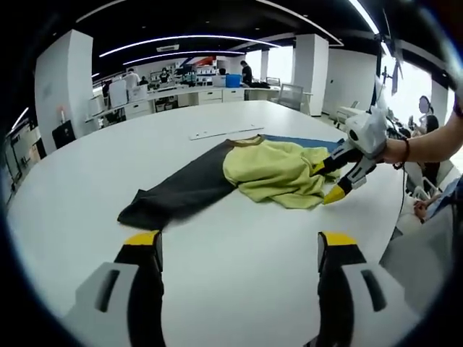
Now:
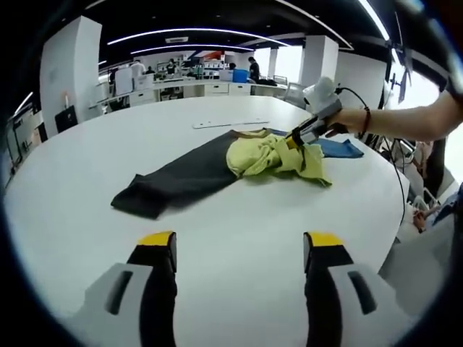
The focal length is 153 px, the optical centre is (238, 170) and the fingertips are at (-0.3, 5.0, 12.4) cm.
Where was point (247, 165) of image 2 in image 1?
[244, 174]
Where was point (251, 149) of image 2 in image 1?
[246, 157]
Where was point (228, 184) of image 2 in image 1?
[226, 194]
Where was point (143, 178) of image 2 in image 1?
[146, 193]
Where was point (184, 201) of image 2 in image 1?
[186, 213]
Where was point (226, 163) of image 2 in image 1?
[223, 174]
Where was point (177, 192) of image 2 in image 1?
[179, 205]
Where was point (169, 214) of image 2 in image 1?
[173, 226]
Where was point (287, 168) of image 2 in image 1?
[283, 173]
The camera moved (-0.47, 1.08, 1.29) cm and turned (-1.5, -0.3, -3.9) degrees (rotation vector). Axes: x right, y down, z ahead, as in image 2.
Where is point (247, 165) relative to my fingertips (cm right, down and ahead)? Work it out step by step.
In image 1: (244, 174)
Lens distortion: small
Corrected for the turn = (244, 174) rotated by (1.5, 0.3, 3.9) degrees = (245, 170)
Disparity in y = 170 - 165 = 5 px, too small to triangulate
Depth by eye ≈ 29.1 cm
Right of the camera = (x - centre x) · depth / focal length = (247 - 238) · 29.1 / 153 = 1.7 cm
Down from the camera = (y - centre y) · depth / focal length = (165 - 170) · 29.1 / 153 = -1.0 cm
Offset = (right, down, depth) - fingertips = (1.7, -1.0, 29.1) - (-0.3, 5.0, 12.4) = (2.0, -6.0, 16.7) cm
Between the fingers? no
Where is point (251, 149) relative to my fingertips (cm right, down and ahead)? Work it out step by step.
In image 1: (246, 157)
Lens distortion: small
Corrected for the turn = (246, 157) rotated by (1.5, 0.3, 3.9) degrees = (248, 154)
Disparity in y = 154 - 149 = 5 px, too small to triangulate
Depth by eye ≈ 36.6 cm
Right of the camera ≈ 3.1 cm
Down from the camera ≈ -5.2 cm
Offset = (right, down, depth) - fingertips = (3.1, -5.2, 36.6) - (-0.3, 5.0, 12.4) = (3.4, -10.2, 24.2) cm
Between the fingers? no
